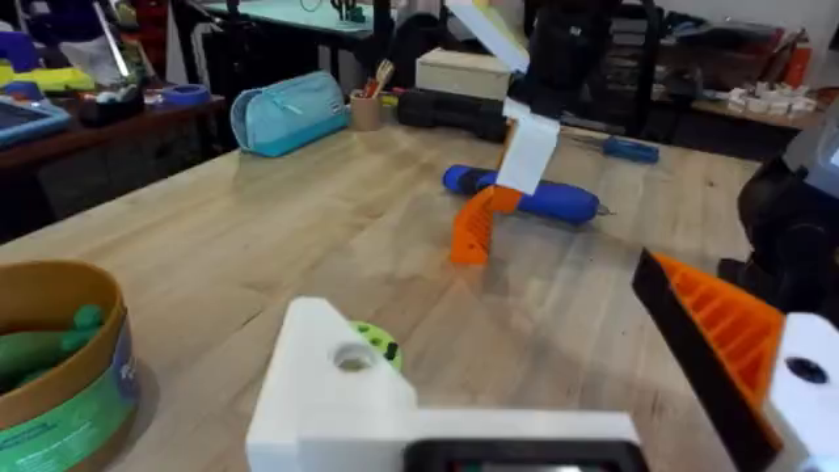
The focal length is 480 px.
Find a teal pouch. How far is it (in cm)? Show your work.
Position in the image: (290, 112)
Endpoints: (280, 82), (297, 146)
Size in pixels = sqrt((297 - 280)**2 + (146 - 82)**2) = 66 px
True size ~ 10.3 cm
Distance from the camera = focal length * true size / size in pixels = 480 * 10.3 / 66 = 74.9 cm
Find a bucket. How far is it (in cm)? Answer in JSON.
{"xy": [79, 392], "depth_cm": 27.5}
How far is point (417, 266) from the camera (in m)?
0.516
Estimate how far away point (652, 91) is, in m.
1.518
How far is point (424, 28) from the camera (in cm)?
117.5
